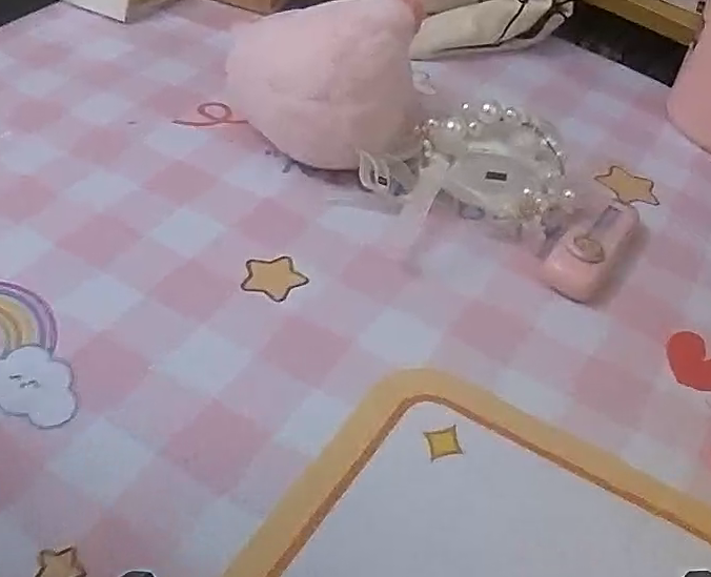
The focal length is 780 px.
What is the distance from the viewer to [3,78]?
416 millimetres

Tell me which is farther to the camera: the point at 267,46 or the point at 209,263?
the point at 267,46

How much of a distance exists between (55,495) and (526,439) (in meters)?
0.159

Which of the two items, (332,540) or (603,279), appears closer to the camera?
(332,540)

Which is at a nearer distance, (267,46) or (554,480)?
(554,480)

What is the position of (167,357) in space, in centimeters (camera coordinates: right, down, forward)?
(-6.7, 2.4, 27.5)

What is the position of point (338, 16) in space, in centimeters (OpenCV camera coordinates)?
(-0.9, -12.0, 33.1)

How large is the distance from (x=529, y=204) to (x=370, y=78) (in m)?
0.088

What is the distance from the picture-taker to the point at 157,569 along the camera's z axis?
0.703ft

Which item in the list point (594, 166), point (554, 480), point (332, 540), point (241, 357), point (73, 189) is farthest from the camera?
point (594, 166)

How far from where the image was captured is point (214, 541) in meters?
0.224

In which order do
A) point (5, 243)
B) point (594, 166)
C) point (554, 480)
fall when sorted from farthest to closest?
point (594, 166)
point (5, 243)
point (554, 480)

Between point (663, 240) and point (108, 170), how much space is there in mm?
268

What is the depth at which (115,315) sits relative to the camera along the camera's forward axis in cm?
28.7

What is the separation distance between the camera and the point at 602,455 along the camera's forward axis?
26.3 centimetres

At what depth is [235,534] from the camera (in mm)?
226

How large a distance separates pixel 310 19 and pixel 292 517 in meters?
0.215

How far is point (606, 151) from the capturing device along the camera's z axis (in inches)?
16.62

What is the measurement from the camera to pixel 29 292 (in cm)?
29.2

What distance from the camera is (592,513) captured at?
0.803 feet

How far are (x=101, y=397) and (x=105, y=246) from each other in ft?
0.267

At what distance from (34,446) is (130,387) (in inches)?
1.58

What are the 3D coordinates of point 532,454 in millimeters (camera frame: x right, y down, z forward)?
(61, 56, 260)
